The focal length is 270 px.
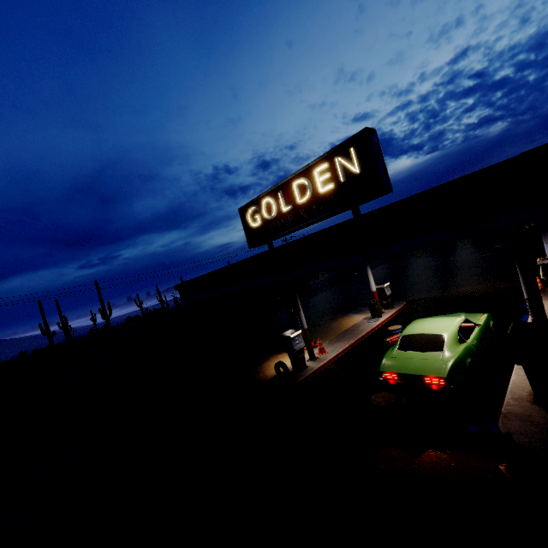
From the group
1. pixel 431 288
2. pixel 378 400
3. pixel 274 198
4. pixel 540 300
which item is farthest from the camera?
pixel 431 288

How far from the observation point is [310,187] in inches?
306

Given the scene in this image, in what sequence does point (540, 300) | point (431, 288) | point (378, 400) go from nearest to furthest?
point (540, 300)
point (378, 400)
point (431, 288)

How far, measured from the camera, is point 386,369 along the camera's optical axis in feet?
24.3

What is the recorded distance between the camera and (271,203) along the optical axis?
898cm

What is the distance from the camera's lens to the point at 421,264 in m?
29.9

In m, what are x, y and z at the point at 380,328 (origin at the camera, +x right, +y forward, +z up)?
(5.40, 13.87, -2.75)

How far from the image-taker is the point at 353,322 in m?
16.4

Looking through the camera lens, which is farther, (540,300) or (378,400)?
(378,400)

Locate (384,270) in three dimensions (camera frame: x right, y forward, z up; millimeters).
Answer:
(13515, 33656, 473)

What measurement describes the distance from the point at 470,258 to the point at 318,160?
24903 mm

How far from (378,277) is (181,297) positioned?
23.4 metres

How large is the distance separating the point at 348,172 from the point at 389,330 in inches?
357

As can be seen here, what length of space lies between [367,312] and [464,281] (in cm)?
718

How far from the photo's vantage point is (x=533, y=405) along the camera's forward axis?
5.59m

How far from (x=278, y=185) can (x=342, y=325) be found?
410 inches

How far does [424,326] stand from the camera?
8125mm

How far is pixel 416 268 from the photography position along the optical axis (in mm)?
28172

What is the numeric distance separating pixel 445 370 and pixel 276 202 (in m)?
6.47

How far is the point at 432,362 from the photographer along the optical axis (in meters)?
6.81

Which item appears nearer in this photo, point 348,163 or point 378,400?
point 348,163

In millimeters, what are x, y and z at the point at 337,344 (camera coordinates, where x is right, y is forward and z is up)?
(2943, 12641, -3259)
